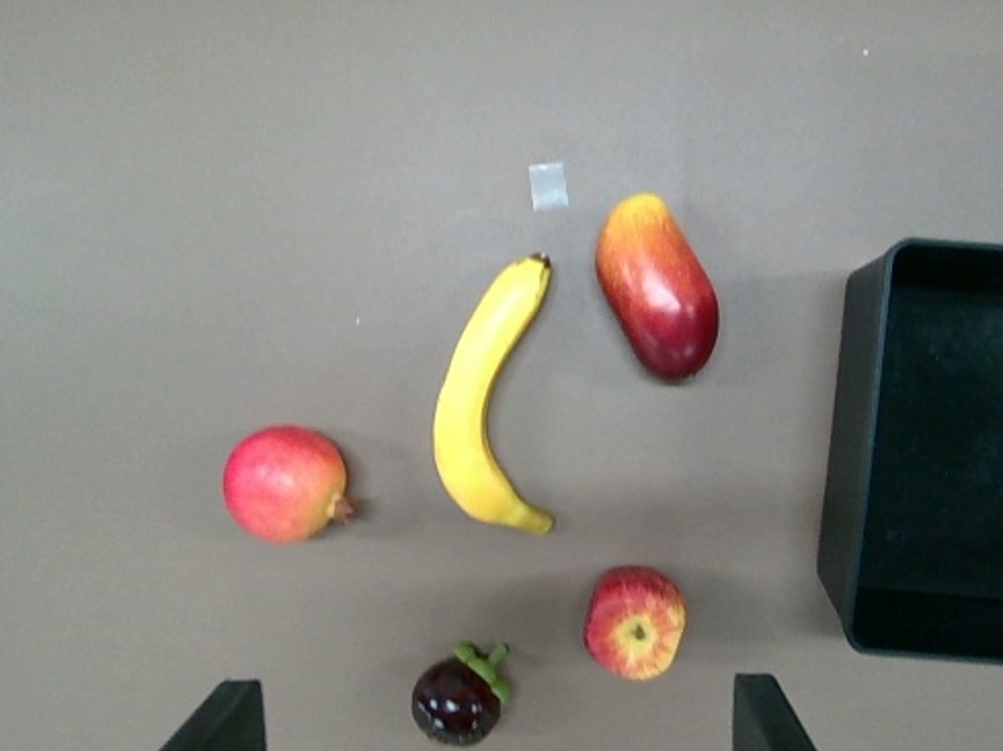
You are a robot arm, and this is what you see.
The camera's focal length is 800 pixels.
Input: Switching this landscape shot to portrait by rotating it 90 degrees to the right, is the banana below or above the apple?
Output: above
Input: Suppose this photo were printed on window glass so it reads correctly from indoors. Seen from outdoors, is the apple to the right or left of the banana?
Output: left
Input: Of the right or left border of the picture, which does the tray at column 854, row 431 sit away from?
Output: left
